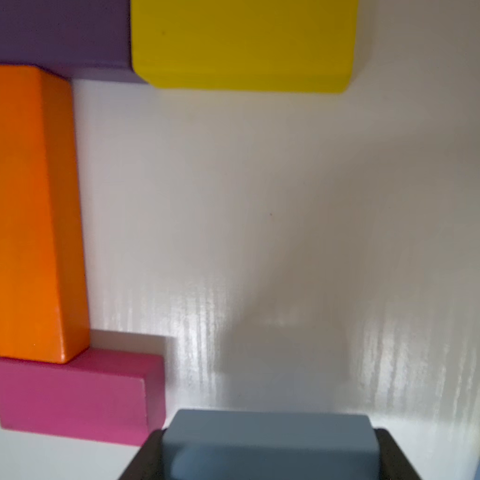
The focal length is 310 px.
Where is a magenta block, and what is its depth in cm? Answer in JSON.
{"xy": [75, 397], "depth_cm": 11.9}
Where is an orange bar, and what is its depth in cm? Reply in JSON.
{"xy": [22, 208], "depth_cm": 10.4}
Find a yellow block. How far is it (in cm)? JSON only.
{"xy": [243, 44], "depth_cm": 9.0}
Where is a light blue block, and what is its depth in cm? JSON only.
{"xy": [271, 476], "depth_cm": 8.1}
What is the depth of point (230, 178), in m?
0.108
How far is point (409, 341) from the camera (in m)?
0.114
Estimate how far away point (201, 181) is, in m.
0.109
